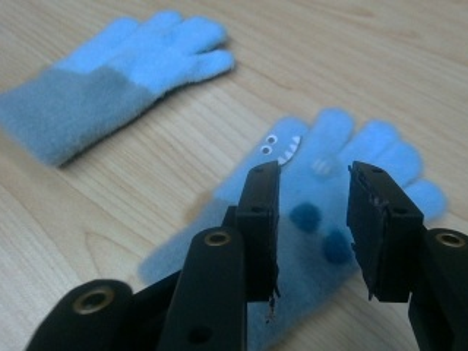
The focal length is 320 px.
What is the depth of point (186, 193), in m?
0.156
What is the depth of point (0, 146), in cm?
16.7
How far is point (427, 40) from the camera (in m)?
0.217
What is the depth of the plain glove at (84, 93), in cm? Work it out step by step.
True size ≈ 12.5 cm
Endpoints: (12, 135), (212, 22)
Size in the image = √((212 - 12)² + (135 - 22)²) = 230 px
Depth = focal length · true size / size in the image = 320 · 12.5 / 230 = 17.4 cm
